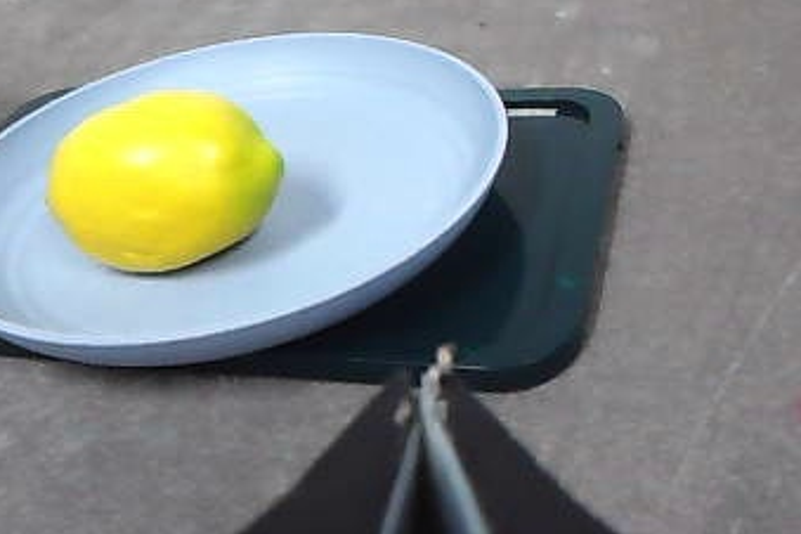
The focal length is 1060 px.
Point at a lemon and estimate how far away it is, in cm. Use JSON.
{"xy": [164, 178], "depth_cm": 33.1}
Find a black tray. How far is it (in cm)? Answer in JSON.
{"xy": [511, 291], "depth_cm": 33.1}
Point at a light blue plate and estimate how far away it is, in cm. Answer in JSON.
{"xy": [391, 135], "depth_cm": 40.6}
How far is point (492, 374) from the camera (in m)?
0.302
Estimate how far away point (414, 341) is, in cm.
31.9
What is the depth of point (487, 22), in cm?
51.1
